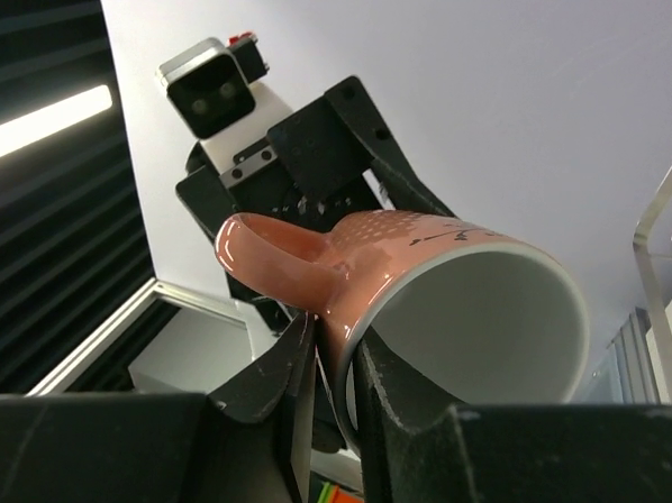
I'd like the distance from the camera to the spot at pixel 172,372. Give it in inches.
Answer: 117.1 inches.
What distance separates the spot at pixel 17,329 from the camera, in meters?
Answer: 2.271 meters.
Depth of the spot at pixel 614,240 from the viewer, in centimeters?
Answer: 60.0 centimeters.
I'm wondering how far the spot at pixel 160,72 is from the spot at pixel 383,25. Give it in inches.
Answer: 15.5 inches.
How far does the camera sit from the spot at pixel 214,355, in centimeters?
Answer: 300.7 centimeters.
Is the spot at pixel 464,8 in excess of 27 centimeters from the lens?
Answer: Yes.
